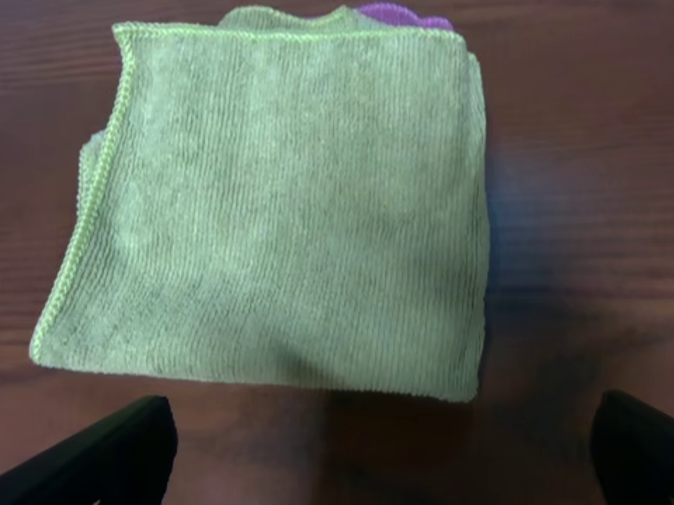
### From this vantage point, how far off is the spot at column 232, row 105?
171 millimetres

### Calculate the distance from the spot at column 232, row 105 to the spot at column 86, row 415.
141 millimetres

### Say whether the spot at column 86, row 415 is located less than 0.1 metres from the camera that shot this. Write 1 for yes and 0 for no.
0

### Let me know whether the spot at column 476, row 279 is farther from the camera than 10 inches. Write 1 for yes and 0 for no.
0

